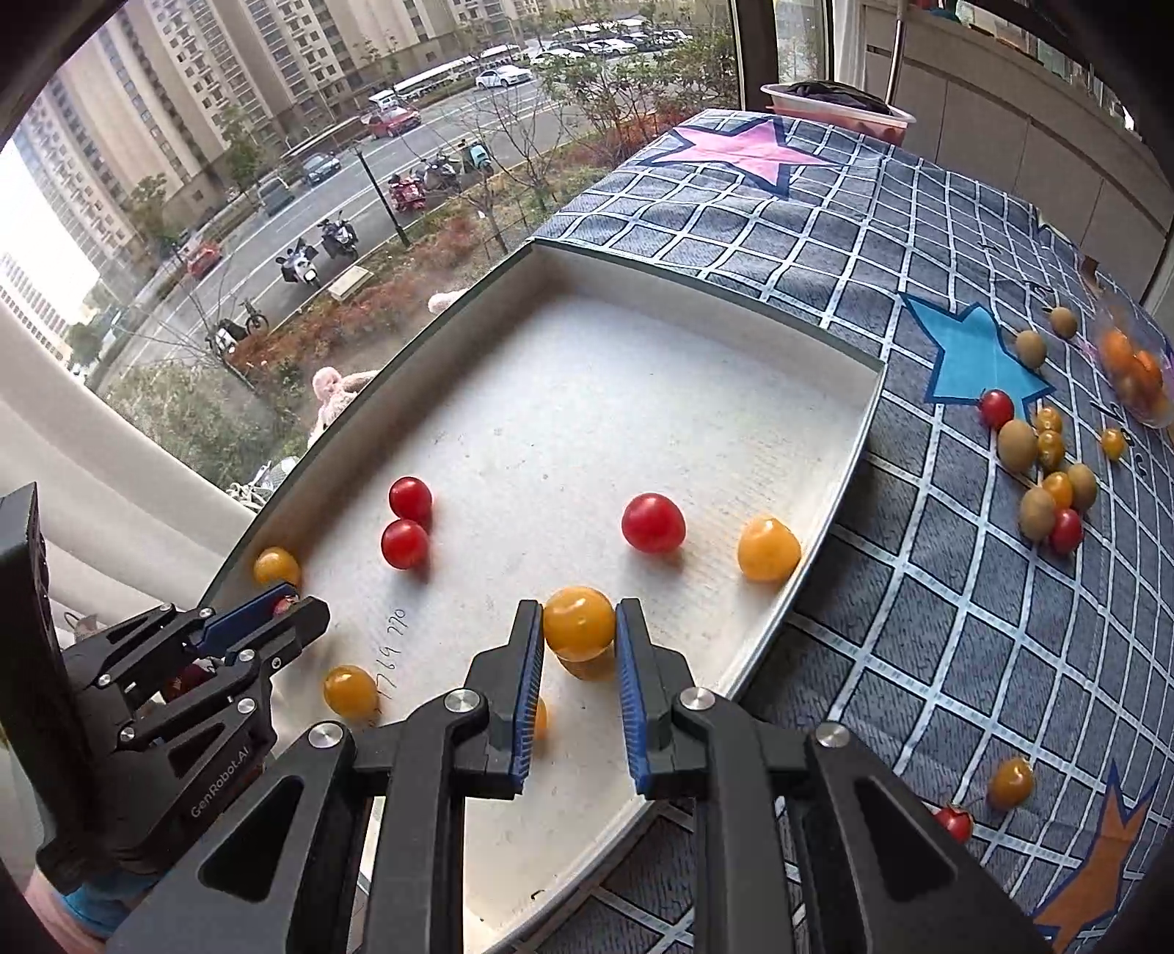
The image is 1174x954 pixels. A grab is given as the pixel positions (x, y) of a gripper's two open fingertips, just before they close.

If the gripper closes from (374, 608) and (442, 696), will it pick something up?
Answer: No

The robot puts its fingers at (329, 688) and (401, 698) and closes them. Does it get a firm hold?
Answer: Yes

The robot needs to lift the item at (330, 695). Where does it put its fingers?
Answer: [[317, 693], [416, 692]]

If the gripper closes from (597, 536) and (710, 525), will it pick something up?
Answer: Yes

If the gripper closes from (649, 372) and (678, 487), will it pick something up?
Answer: No

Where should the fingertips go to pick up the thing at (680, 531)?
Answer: [[648, 485], [660, 582]]

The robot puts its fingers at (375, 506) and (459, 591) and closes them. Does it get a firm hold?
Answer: No

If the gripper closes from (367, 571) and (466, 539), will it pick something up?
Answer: Yes

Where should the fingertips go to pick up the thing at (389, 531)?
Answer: [[364, 547], [470, 558]]

